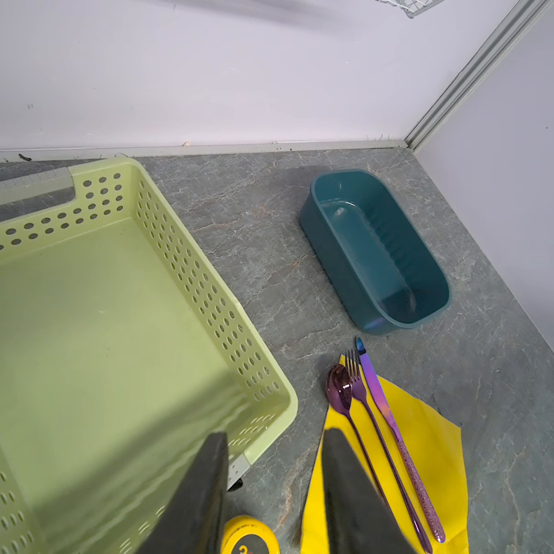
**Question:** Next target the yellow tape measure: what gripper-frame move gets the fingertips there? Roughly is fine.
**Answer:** left 15 mm, down 218 mm, forward 81 mm

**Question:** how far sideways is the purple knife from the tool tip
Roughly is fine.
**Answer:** right 136 mm

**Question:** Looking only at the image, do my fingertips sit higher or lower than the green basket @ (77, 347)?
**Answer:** lower

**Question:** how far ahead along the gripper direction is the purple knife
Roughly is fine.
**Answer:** 248 mm

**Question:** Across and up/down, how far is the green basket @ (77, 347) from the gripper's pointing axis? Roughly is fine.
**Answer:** left 183 mm, down 107 mm

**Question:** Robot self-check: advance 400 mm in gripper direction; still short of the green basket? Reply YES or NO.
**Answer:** NO

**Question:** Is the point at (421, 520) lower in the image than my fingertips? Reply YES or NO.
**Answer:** YES

